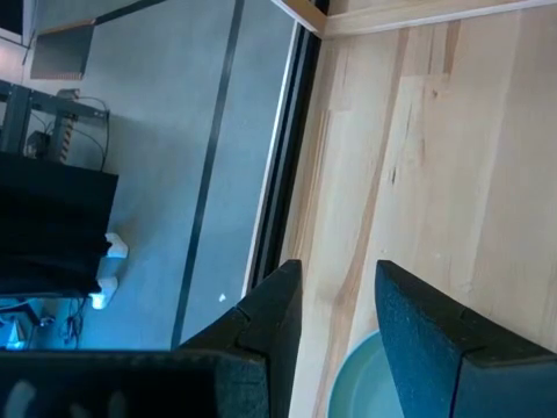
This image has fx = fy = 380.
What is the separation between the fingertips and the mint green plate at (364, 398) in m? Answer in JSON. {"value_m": 0.241}
